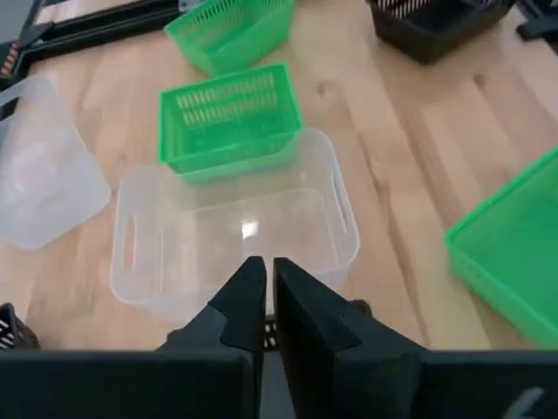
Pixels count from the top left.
**How far apart are the jaw tips and the green basket at pixel (526, 246) (cm)? Number only.**
31.9

